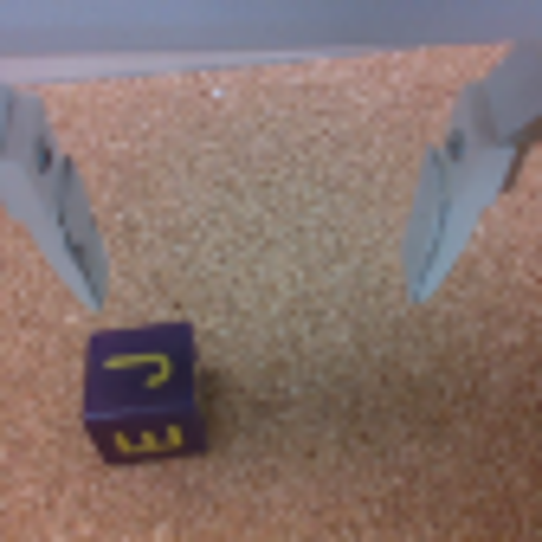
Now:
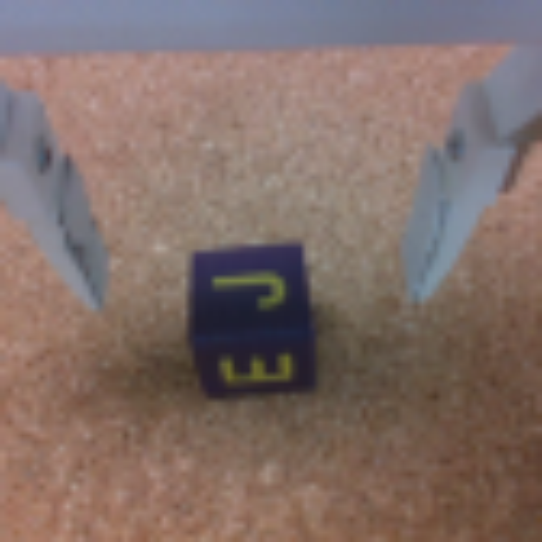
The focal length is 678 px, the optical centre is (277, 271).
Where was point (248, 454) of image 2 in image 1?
[143, 517]
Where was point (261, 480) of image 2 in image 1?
[153, 539]
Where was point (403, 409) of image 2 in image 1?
[283, 467]
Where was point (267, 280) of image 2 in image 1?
[156, 359]
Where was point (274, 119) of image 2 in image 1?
[183, 189]
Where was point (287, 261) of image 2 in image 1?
[176, 339]
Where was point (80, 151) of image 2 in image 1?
[1, 226]
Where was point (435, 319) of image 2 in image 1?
[317, 380]
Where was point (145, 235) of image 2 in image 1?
[59, 307]
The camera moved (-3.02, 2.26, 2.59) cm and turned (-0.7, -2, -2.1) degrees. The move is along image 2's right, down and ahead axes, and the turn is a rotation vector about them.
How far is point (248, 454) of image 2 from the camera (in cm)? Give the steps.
Same point in image 1: (143, 517)
Lens distortion: small
Without the rotation = (143, 517) rotated by (0.7, 2, 2.1) degrees = (159, 502)
Parallax in x = 159 - 248 = -89 px
Pixels from centre = 159 - 277 = -118 px
Depth = (focal length * move right - pixels from centre * move ahead) / parallax = (678 * (-3.02) - (-118) * 2.59) / (-89) = (-2047.56 - (-305.62)) / (-89) = -1741.94 / (-89) = 19.6 cm
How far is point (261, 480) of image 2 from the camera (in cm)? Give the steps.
Same point in image 1: (153, 539)
Lens distortion: small
Without the rotation = (153, 539) rotated by (0.7, 2, 2.1) degrees = (168, 524)
Parallax in x = 168 - 261 = -93 px
Pixels from centre = 168 - 277 = -109 px
Depth = (focal length * move right - pixels from centre * move ahead) / parallax = (678 * (-3.02) - (-109) * 2.59) / (-93) = (-2047.56 - (-282.31)) / (-93) = -1765.25 / (-93) = 19.0 cm
